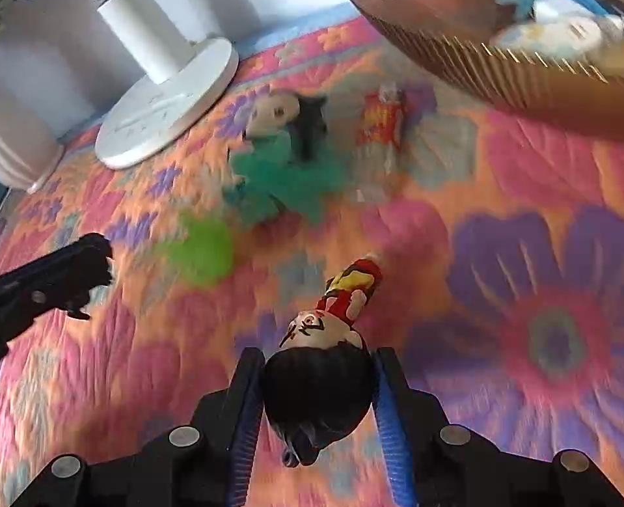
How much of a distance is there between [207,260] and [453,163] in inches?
4.74

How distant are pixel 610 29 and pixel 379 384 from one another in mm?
194

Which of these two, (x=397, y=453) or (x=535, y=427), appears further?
(x=535, y=427)

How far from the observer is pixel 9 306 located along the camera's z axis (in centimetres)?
11.6

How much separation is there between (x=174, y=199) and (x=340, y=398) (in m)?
0.184

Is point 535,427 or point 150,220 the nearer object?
point 535,427

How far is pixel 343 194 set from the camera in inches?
7.27

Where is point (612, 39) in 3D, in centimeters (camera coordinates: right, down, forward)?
(14.4, -10.3, 13.1)

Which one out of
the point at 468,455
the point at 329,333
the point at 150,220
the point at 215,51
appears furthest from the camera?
the point at 215,51

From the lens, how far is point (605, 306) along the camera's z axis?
10.9 centimetres

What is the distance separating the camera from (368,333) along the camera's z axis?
144 mm

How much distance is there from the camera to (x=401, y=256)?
0.155 m

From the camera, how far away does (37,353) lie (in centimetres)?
22.7

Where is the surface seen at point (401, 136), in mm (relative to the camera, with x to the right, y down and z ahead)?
(44, -58, 190)

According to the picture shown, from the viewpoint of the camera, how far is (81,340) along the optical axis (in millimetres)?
210

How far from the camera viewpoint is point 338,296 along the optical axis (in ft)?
0.396

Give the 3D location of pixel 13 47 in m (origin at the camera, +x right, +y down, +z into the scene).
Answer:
(-0.401, -0.278, 0.374)

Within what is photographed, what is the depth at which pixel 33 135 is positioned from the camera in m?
0.368

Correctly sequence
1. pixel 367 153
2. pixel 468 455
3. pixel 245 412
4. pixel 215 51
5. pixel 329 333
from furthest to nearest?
pixel 215 51 > pixel 367 153 > pixel 329 333 > pixel 245 412 > pixel 468 455

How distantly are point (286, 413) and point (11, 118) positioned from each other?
1.503 feet

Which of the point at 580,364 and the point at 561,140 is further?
the point at 561,140

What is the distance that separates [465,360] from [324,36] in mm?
259

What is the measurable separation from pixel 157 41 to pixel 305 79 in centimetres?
15.9
